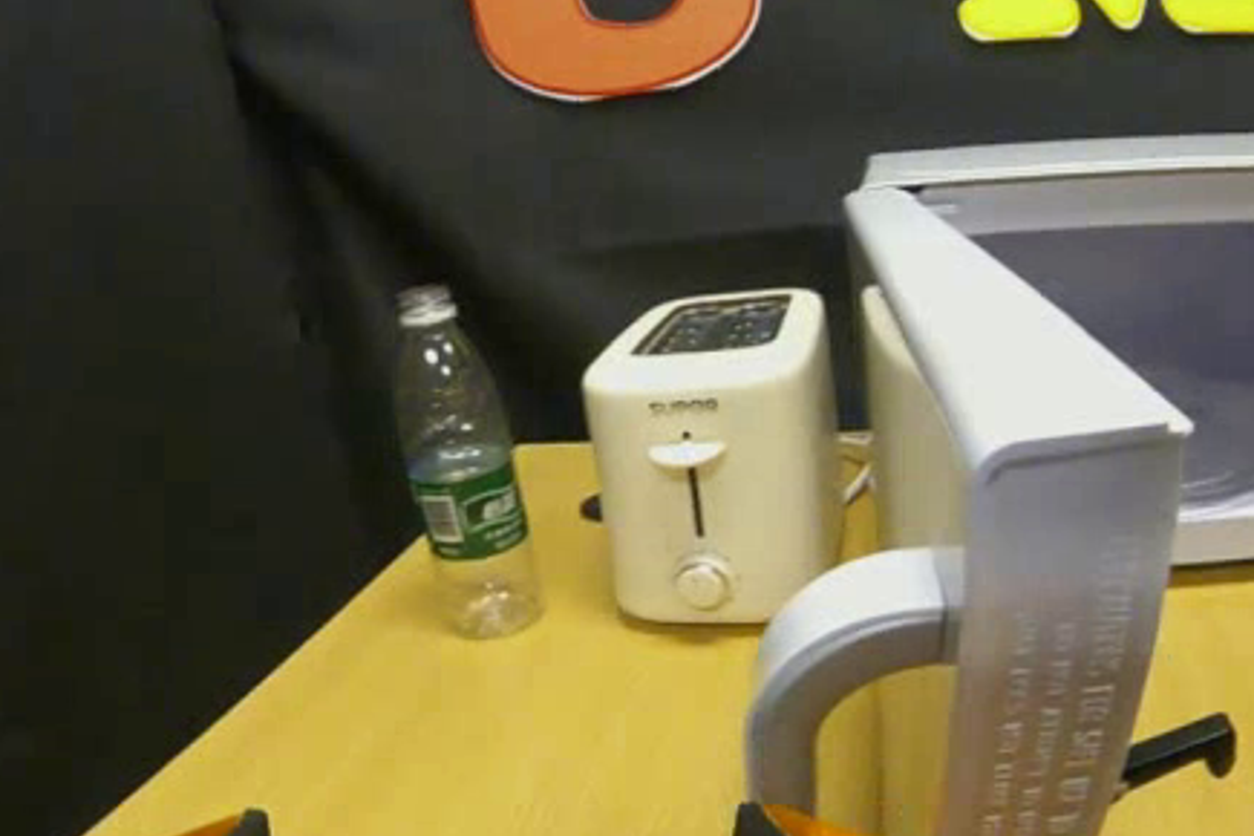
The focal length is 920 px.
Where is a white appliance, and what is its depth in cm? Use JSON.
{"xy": [707, 379], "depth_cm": 42.2}
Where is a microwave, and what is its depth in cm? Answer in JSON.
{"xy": [1217, 335], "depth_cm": 45.5}
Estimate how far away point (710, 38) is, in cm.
70.3
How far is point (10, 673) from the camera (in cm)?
66.9
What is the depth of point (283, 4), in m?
0.758
